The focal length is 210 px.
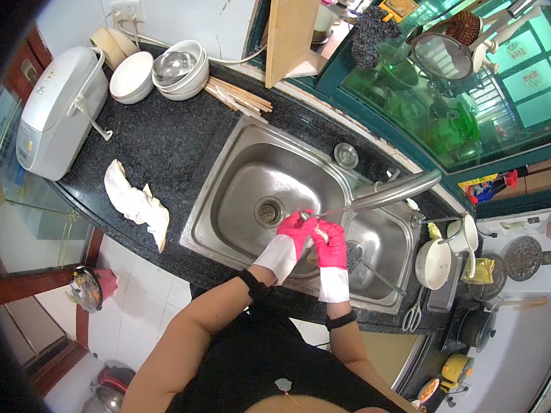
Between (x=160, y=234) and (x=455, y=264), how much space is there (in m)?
1.157

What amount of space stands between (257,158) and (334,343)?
57.9 centimetres

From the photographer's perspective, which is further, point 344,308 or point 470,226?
point 470,226

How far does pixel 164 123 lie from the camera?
49.1 centimetres

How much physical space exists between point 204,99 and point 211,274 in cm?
46.9

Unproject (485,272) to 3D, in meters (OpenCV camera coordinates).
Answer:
(0.933, 0.311, 0.559)

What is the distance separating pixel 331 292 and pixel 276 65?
0.509 metres

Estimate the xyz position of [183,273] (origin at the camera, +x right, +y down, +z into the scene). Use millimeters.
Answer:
(-224, 159, 455)

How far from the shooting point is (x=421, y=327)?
61.3 cm

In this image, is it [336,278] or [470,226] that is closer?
[336,278]

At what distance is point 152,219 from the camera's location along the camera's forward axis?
1.458ft

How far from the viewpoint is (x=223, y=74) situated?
1.666 feet

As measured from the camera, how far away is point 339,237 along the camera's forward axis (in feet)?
1.460

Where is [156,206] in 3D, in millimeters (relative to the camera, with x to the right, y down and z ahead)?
(-286, 0, 446)

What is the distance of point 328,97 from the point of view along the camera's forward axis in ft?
1.646

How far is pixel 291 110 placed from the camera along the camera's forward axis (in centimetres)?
55.9

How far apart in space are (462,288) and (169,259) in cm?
122.6

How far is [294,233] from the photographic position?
42.1cm

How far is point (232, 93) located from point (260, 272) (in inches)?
18.73

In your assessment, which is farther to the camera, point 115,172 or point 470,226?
point 470,226

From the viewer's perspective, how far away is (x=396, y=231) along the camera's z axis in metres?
0.856
